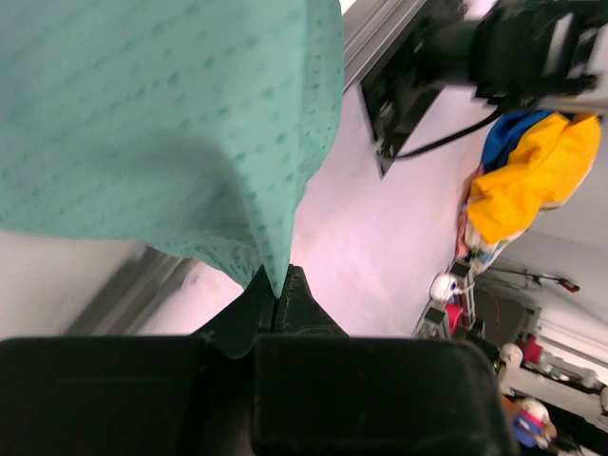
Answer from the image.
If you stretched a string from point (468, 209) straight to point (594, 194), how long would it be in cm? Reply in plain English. Point (594, 194) lies at a distance from point (468, 209) of about 42.1 centimetres.
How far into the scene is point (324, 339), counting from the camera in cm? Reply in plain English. Point (324, 339) has a depth from the camera of 3.4 centimetres.
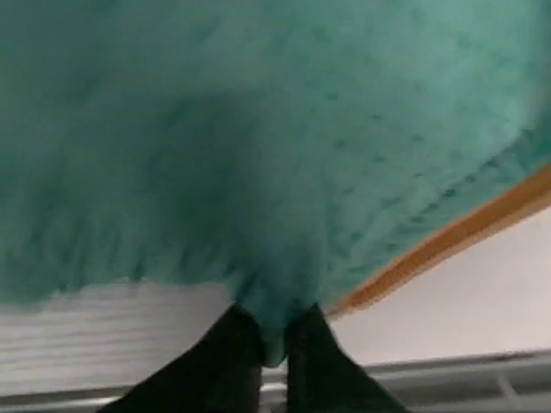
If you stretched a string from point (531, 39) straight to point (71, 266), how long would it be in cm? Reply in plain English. Point (71, 266) lies at a distance from point (531, 39) of about 9.3 centimetres.
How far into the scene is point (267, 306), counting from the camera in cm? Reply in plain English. Point (267, 306) has a depth from the camera of 14.0 centimetres.
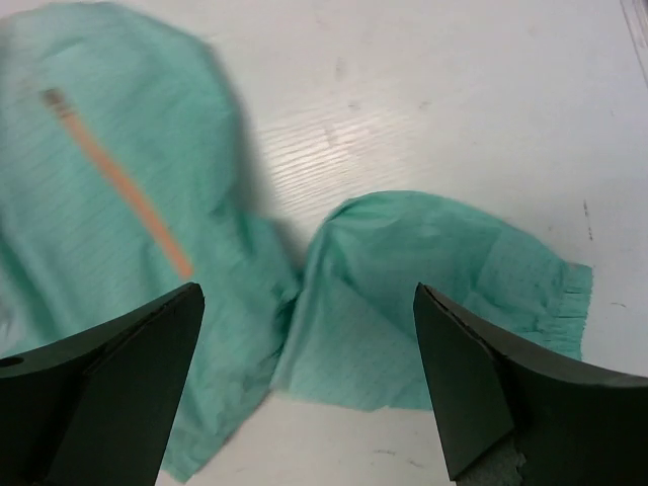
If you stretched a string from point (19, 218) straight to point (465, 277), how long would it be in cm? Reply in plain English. Point (465, 277) lies at a distance from point (19, 218) of about 32.4 centimetres.
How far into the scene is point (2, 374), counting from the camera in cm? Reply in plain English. Point (2, 374) has a depth from the camera of 6.6 centimetres.
